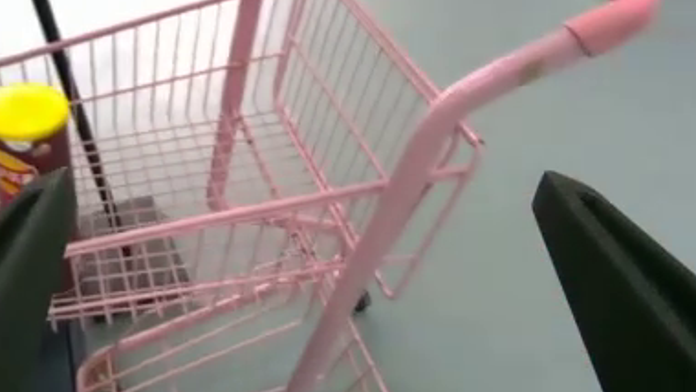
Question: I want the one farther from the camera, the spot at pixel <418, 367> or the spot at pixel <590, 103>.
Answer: The spot at pixel <590, 103>.

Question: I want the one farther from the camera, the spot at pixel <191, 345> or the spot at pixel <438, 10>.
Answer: The spot at pixel <438, 10>.

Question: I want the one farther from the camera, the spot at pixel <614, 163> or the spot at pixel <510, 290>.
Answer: The spot at pixel <614, 163>.

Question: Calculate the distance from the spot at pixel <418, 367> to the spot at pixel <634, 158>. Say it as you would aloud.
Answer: Ninety centimetres.

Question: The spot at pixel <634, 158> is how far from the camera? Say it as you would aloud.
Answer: One hundred seventy-three centimetres.

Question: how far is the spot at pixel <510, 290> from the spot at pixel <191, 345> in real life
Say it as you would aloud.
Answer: Seventy centimetres.

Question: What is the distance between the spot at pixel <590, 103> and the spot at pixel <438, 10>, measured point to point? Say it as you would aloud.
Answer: Sixty-two centimetres.

